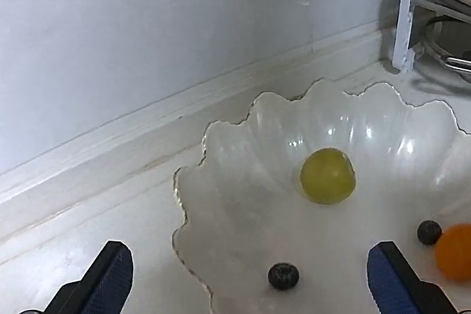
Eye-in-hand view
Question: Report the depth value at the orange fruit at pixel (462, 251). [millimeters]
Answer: Roughly 231 millimeters from the viewpoint.

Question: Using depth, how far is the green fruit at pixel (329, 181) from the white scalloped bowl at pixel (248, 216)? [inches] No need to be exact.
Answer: ~3 inches

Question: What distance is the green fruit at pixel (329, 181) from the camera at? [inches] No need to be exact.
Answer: The green fruit at pixel (329, 181) sits about 12 inches away.

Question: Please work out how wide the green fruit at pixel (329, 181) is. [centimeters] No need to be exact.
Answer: Something like 4 centimeters.

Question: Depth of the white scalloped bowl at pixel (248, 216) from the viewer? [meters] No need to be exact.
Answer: About 0.31 meters from the camera.

